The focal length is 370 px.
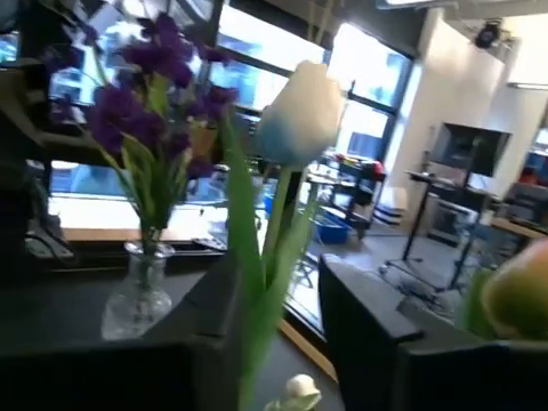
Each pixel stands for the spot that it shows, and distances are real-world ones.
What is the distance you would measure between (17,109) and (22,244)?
34.6 centimetres

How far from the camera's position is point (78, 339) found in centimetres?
42.9

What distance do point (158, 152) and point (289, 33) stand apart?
4.45 meters

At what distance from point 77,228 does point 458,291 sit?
3666 millimetres

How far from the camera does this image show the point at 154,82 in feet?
0.99

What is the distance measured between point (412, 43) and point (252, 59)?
6.635ft

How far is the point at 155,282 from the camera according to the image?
0.41 metres

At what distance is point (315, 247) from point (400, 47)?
273.0 cm

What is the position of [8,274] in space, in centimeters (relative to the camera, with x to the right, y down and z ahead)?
(-38.2, 9.9, 51.5)

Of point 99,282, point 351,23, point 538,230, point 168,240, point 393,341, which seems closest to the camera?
point 393,341

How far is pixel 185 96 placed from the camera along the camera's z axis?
0.31 metres

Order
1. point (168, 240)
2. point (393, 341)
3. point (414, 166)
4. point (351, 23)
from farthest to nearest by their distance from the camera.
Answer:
point (414, 166) > point (351, 23) > point (168, 240) > point (393, 341)

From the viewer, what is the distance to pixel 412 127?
4.79 metres

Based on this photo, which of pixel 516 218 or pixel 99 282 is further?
pixel 516 218

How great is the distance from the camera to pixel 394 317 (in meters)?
0.07

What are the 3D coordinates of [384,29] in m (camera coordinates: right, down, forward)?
(1.319, -2.119, 4.488)

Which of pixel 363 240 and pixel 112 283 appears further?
pixel 363 240

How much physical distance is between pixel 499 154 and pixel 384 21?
2.31 m

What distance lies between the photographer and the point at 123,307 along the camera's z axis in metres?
0.41

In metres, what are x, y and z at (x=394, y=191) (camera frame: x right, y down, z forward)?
(1.530, -0.182, 4.780)

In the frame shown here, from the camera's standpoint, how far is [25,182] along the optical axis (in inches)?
19.01

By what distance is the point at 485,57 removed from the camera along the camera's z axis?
4.87 metres

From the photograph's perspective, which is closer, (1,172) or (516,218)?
(1,172)
